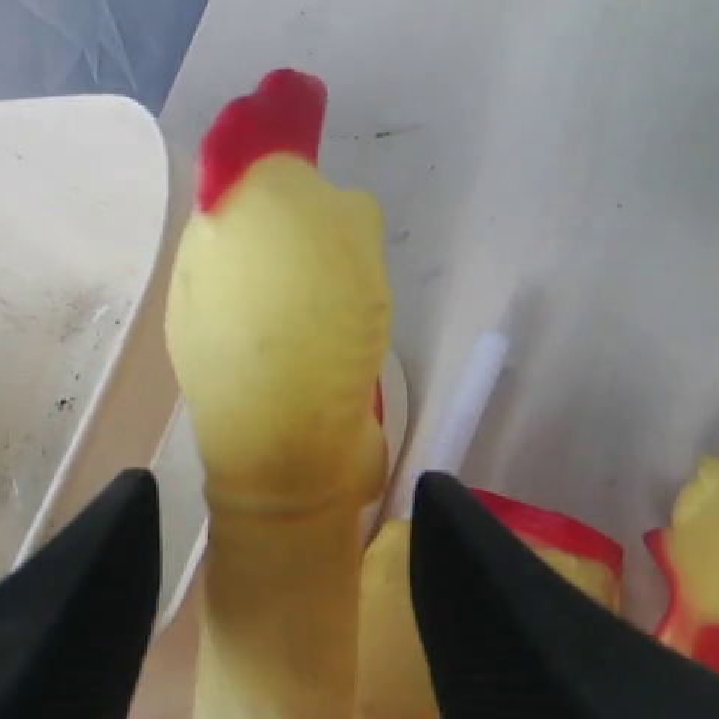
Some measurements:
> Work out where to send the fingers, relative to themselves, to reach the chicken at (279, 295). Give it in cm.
0.2 centimeters left, 3.9 centimeters up and 0.1 centimeters back
